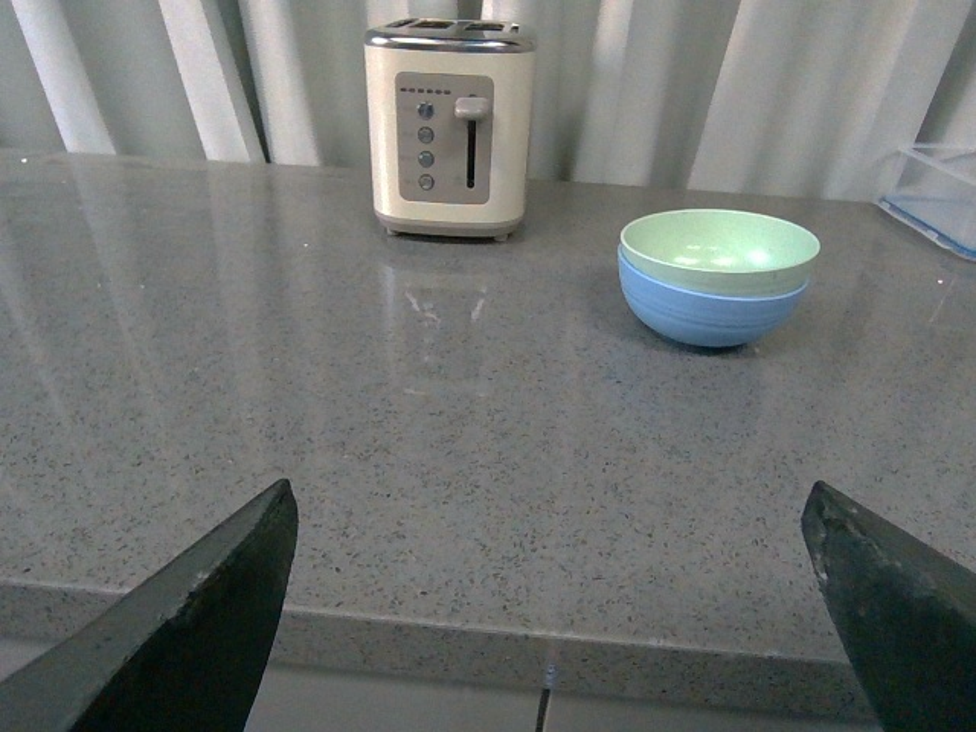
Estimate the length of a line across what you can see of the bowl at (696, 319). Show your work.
True span ≈ 11.0 cm
Edge pixels: (622, 288), (784, 320)
Span in the image = sqrt((784 - 622)^2 + (320 - 288)^2) = 165 px
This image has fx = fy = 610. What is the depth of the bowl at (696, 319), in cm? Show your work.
Depth = focal length * true span / span in the image = 610 * 11.0 / 165 = 40.7 cm
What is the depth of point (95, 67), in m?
0.789
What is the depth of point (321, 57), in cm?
76.0
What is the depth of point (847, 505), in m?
0.092
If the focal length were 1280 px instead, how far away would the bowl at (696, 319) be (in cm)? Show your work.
Depth = focal length * true span / span in the image = 1280 * 11.0 / 165 = 85.3 cm
